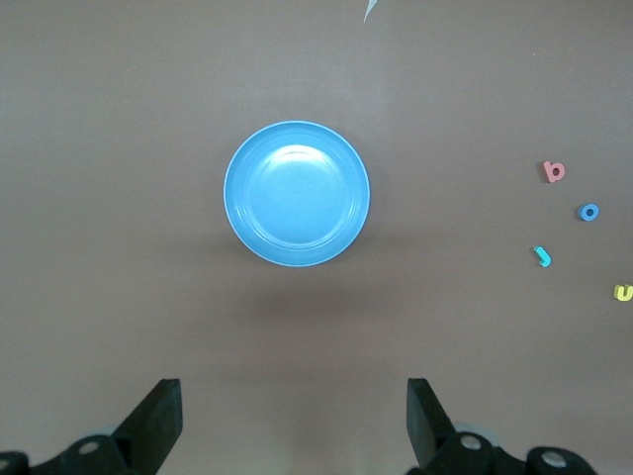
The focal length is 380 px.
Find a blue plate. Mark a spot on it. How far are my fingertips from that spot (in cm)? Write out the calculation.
Where the fingertips would meet: pixel (295, 386), depth: about 16.4 cm
Blue plate: pixel (295, 182), depth: about 53.4 cm
Forward = object depth - fingertip depth = 53.4 - 16.4 = 37.0 cm
Right of the fingertips: about -2.4 cm
Down from the fingertips: about -14.5 cm
Distance = sqrt(forward^2 + right^2 + down^2) = sqrt(37.0^2 + (-2.4)^2 + (-14.5)^2) = 39.8 cm
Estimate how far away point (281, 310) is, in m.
0.579
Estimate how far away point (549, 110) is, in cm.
52.6
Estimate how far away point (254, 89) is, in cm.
51.4
